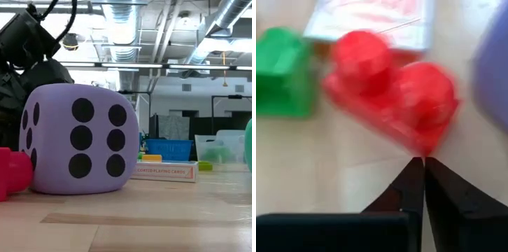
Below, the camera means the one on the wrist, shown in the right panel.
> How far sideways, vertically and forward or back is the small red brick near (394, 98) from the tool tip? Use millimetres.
left: 15, up: 33 and forward: 3
